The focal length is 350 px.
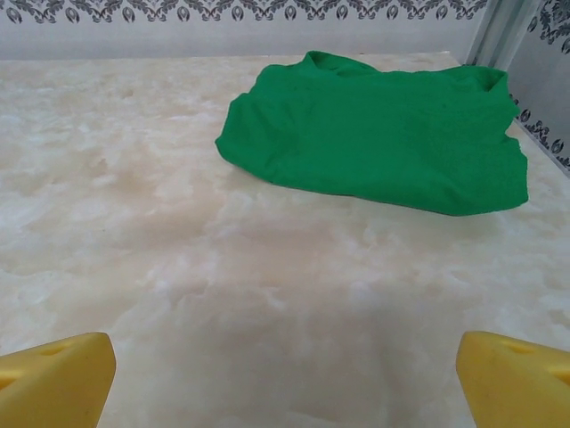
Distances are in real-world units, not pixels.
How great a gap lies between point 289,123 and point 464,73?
17.0 cm

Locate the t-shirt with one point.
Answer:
(383,143)

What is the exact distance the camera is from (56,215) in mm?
234

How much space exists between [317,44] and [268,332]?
0.360 metres

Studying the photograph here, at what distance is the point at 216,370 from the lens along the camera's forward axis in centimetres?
16.8

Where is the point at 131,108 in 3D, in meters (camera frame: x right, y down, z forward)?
(-0.145, -0.103, 0.327)

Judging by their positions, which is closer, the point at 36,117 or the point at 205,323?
the point at 205,323

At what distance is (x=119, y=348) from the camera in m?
0.174

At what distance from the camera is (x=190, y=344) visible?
177mm

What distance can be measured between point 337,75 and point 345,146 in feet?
0.267

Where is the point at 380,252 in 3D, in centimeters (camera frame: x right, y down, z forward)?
(6.0, 2.2, 21.9)

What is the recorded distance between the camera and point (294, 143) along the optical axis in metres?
0.242

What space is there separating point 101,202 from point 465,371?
0.237m

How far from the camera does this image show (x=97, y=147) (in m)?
0.285

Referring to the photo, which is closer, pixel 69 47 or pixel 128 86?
pixel 128 86

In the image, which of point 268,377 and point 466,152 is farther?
point 466,152

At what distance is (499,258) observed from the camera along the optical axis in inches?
8.56

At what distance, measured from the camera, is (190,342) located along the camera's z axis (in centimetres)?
17.7
